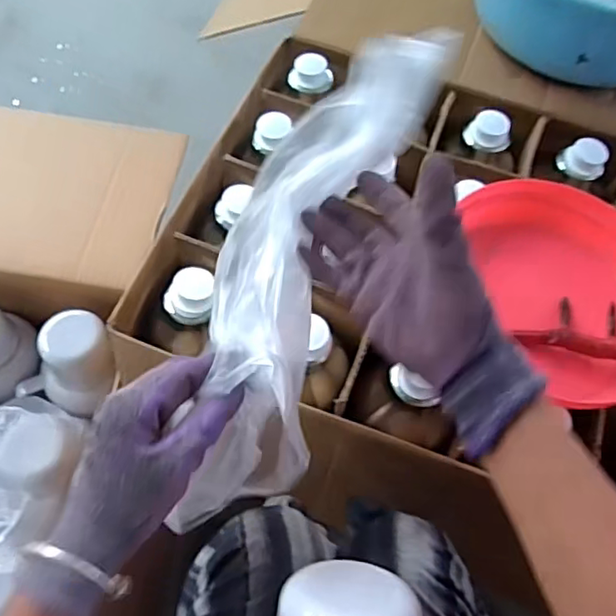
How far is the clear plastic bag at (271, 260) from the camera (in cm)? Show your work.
Edges: (371, 38), (190, 531)
Physical size ≈ 35.0 cm
Size in the image = sqrt((371 - 190)^2 + (531 - 38)^2) = 525 px
Focal length ≈ 600 px
Depth = focal length * physical size / size in the image = 600 * 35.0 / 525 = 40.0 cm
